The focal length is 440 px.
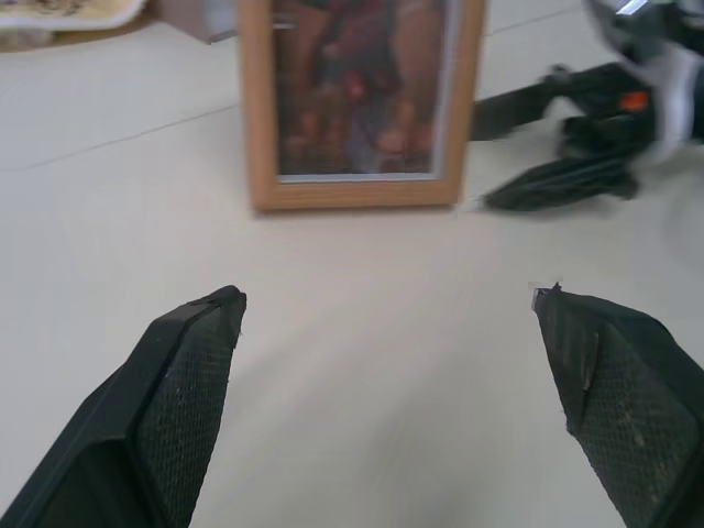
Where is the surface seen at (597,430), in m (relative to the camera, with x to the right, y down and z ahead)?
(0.043, 0.029, 0.076)

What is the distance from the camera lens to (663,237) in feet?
0.799

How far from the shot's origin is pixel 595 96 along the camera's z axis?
0.801ft

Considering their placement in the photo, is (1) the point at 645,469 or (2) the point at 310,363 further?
(2) the point at 310,363

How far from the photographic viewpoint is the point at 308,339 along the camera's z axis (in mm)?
180

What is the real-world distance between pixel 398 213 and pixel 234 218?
9.0 centimetres

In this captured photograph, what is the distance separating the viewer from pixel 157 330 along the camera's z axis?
7.3cm

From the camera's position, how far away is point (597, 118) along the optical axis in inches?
9.55

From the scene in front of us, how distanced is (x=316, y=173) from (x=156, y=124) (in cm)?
12.9

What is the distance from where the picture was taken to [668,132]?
0.222 meters

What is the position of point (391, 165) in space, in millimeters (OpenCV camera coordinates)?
(21, -55, 236)

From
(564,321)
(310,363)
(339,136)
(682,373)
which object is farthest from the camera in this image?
(339,136)

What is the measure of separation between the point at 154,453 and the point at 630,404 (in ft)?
0.238

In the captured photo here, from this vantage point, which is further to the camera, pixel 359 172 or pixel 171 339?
pixel 359 172

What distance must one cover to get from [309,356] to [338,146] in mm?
115

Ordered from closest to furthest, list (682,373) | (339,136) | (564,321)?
(682,373), (564,321), (339,136)

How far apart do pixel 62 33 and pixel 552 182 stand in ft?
1.377

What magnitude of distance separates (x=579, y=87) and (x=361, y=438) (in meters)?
0.235

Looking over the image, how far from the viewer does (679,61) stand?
0.700ft

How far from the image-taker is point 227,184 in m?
0.251

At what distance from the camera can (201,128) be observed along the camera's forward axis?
284mm

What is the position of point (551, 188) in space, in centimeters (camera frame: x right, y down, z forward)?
(11.0, -4.2, 23.7)

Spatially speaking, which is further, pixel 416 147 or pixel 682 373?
pixel 416 147
